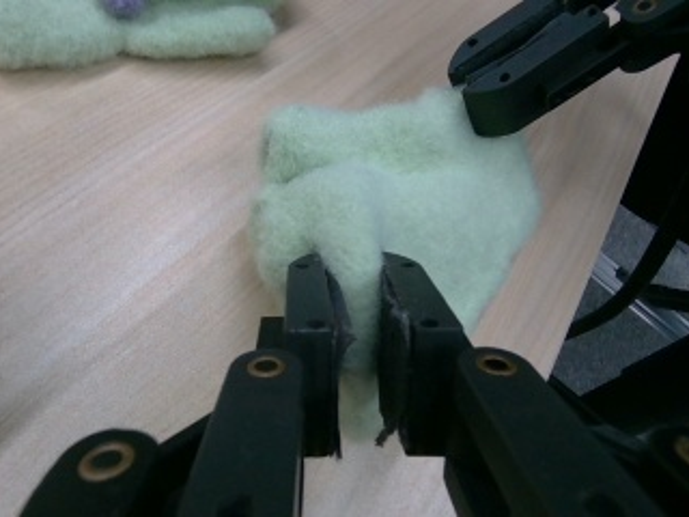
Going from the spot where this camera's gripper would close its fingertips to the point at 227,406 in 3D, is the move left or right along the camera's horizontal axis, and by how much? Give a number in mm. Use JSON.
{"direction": "left", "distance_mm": 17}

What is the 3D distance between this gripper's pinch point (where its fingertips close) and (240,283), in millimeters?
36

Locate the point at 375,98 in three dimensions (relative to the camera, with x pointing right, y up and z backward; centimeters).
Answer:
(1.2, 6.4, -18.7)

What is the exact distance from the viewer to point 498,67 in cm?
14.0

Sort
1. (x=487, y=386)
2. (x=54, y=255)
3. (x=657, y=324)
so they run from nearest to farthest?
(x=487, y=386)
(x=54, y=255)
(x=657, y=324)

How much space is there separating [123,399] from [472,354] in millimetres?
81

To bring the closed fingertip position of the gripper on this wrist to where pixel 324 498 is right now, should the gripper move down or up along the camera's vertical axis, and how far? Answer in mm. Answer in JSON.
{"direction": "down", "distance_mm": 51}

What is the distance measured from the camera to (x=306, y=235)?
0.333ft

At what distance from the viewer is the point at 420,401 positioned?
0.074 metres

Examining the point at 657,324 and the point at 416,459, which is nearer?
the point at 416,459

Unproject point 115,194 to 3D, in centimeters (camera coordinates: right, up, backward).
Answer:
(-6.5, 1.8, -12.7)

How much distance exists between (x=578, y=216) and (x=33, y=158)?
19.9 centimetres

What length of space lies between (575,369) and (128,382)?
1140 mm

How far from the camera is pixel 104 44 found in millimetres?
139

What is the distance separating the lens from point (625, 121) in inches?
9.91

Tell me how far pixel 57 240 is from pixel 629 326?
1.338 m

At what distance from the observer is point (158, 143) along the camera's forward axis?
0.458ft

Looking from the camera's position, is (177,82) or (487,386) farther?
(177,82)

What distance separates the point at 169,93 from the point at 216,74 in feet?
0.066

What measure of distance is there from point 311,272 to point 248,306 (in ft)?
0.137

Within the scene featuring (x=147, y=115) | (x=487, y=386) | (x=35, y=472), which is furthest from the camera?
(x=147, y=115)

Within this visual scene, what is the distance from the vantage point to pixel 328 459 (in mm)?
115

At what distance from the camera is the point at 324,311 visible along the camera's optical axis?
7.9 centimetres

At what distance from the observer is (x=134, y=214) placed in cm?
12.7

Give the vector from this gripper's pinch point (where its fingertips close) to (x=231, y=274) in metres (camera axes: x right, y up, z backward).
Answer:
(-0.034, 0.003, -0.016)

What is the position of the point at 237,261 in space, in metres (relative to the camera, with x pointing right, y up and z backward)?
(-0.031, -0.001, -0.133)

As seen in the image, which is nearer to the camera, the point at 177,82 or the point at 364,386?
the point at 364,386
